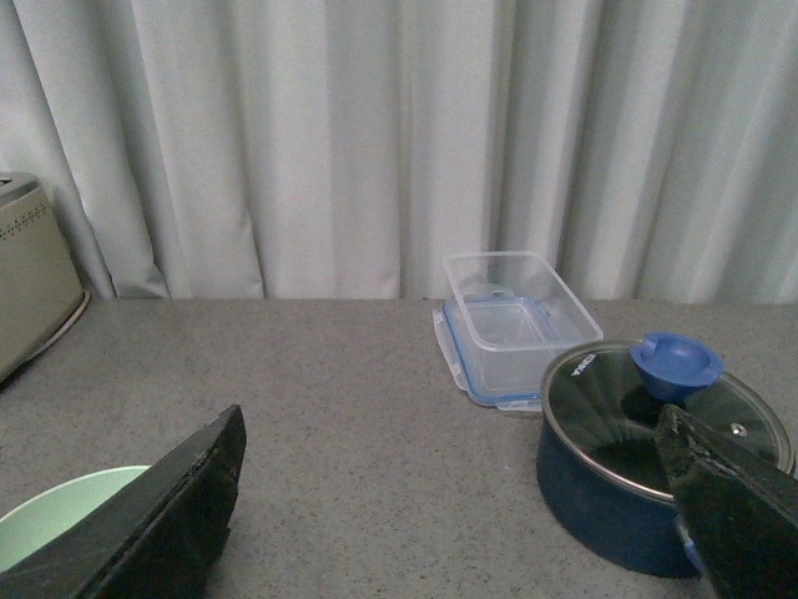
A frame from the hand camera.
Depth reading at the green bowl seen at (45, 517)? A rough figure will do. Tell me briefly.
The depth of the green bowl is 33 cm.
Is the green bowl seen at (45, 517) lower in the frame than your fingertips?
Yes.
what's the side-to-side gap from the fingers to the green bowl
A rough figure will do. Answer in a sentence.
The off-center distance of the green bowl from the gripper centerline is 25 cm left.
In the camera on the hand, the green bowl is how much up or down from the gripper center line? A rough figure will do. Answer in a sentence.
In the end effector frame, the vertical misalignment between the approach axis and the green bowl is 22 cm down.
